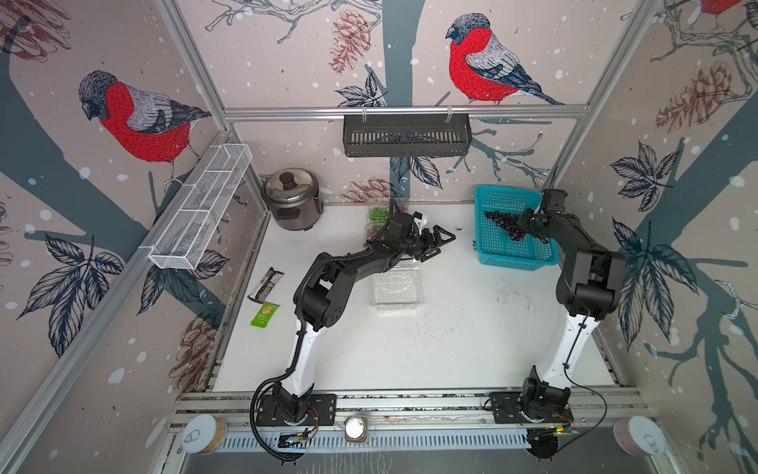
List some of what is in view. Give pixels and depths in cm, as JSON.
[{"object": "white tape roll", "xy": [636, 436], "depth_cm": 66.3}, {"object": "green snack packet", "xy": [261, 318], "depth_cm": 90.6}, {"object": "brown snack packet", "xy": [265, 286], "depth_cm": 97.2}, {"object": "white wire mesh shelf", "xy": [223, 169], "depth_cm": 91.2}, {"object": "black hanging wire basket", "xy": [365, 135], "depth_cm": 95.7}, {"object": "silver rice cooker", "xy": [293, 197], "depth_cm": 101.4}]
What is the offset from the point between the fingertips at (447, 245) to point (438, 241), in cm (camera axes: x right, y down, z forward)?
-4.6, -1.8, -9.5
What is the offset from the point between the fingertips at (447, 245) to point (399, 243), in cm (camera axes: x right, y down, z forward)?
-15.9, -1.2, -12.4
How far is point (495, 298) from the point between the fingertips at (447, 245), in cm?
24.3
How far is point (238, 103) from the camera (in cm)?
95.7
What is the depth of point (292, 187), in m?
1.032
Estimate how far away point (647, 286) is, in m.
0.725
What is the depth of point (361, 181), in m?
1.202
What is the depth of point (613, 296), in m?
0.560
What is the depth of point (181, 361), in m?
0.783
